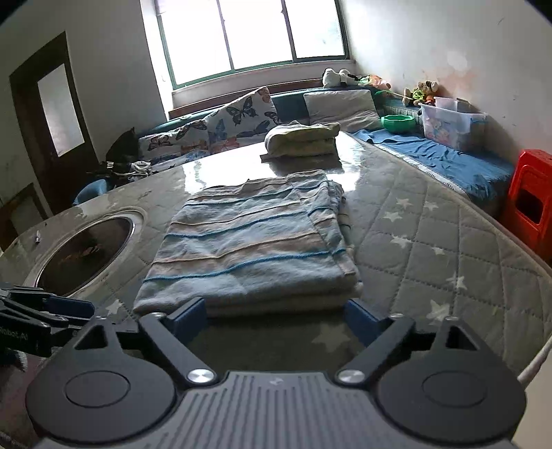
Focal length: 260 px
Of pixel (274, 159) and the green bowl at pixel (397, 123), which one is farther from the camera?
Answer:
The green bowl at pixel (397, 123)
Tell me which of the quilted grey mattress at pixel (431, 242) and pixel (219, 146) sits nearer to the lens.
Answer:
The quilted grey mattress at pixel (431, 242)
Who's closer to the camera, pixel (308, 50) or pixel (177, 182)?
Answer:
Pixel (177, 182)
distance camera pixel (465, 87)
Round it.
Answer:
Roughly 113 cm
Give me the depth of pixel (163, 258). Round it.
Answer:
Roughly 25 cm
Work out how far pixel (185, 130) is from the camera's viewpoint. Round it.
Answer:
Roughly 177 cm
